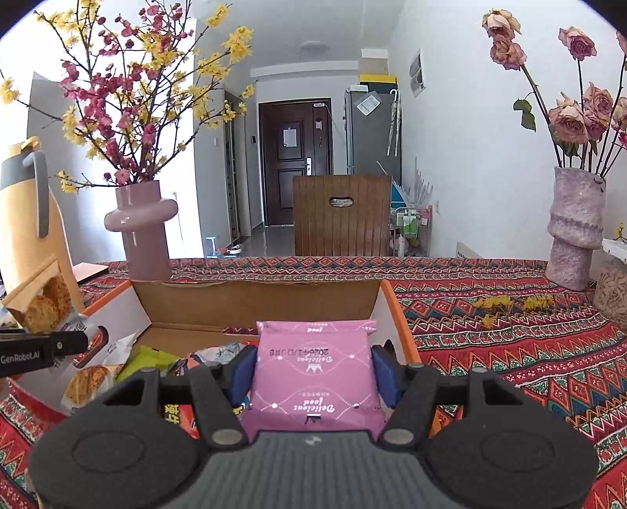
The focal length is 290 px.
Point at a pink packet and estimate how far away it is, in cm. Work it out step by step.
Position in the image: (305, 327)
Edges: (257, 327), (376, 327)
Span in pixels = 376 - 257 = 119 px
Actual span ≈ 5.9 cm
Depth = focal length · actual span / span in pixels = 290 · 5.9 / 119 = 14.4 cm
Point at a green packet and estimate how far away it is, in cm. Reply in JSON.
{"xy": [147, 358], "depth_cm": 26.9}
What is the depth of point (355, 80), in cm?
362.1
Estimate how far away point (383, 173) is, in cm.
278.4
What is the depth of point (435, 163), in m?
1.672
